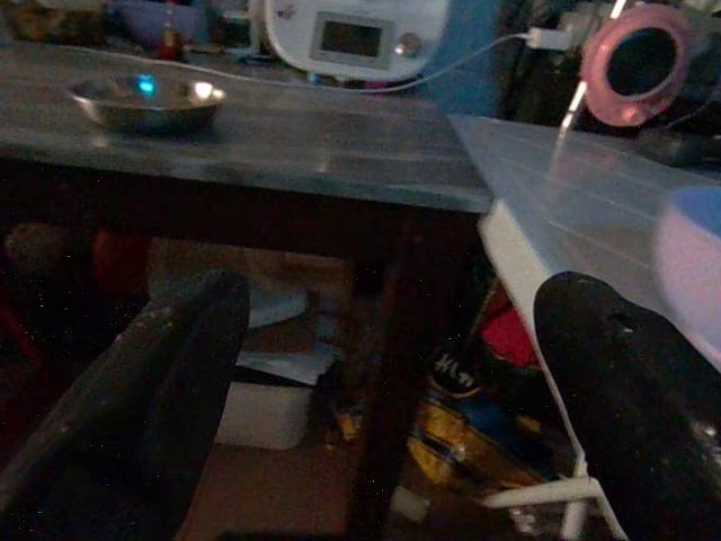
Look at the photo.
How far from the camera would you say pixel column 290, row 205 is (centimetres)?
41.5 cm
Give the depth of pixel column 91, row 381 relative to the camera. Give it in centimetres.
6.3 cm
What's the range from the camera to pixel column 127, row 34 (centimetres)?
82.5 cm
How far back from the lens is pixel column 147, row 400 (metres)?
0.061 m
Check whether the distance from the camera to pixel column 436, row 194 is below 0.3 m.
no
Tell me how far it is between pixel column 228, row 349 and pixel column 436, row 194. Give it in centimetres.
34.6 cm
